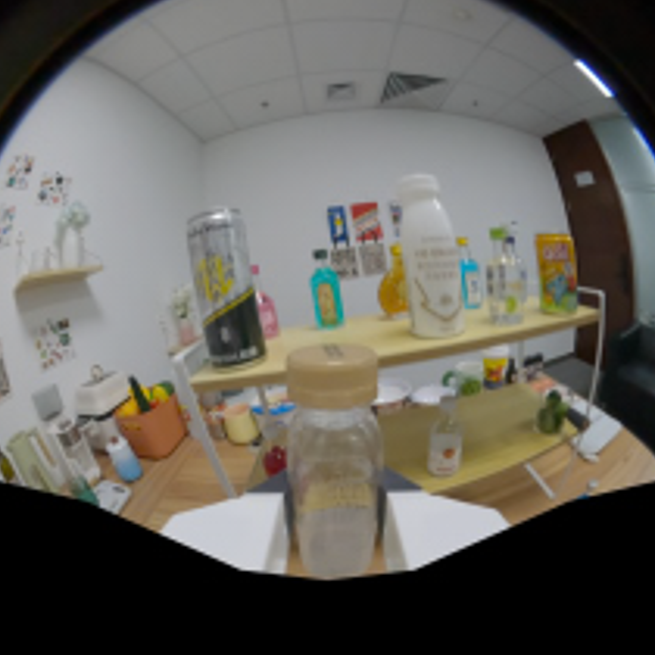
Prompt: depth from camera for the point at 151,169
Report lengths in meters.
Response: Around 1.13 m

Prompt: Work out how far the point at 453,185 is from the camera's viewpoint. Report lengths in meters.
Response: Around 1.86 m

Prompt: Tell me the distance from the viewpoint to the point at 456,169. Report lengths in meters.
Response: Around 1.83 m

Prompt: how much behind the point at 544,422 is the point at 522,179
Report lengths in meters.
Response: Around 1.54 m

Prompt: Find the distance between the point at 544,422 and the point at 456,169. Report lengths in meters.
Response: Around 2.29 m

